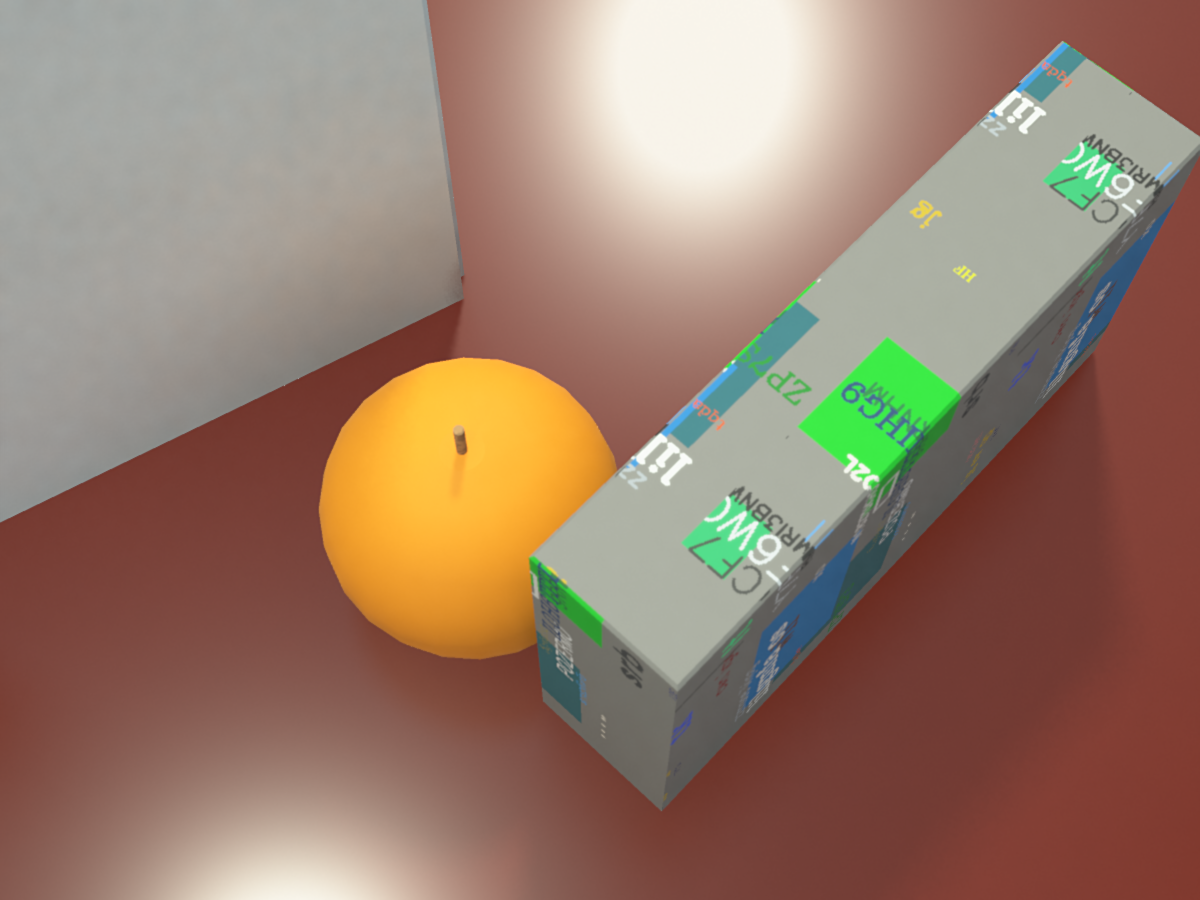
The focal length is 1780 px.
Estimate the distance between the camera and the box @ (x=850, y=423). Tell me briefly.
35.6 cm.

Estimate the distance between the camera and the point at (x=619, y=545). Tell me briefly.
34.5 cm.

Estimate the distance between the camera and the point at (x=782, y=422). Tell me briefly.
35.6 cm.

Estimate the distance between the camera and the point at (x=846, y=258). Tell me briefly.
37.2 cm.

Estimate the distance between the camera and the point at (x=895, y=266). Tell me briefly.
37.1 cm.

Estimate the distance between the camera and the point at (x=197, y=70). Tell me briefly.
35.0 cm.

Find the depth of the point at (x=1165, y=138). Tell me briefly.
Around 38.4 cm.

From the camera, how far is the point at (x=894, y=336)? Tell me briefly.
Roughly 36.4 cm from the viewpoint.

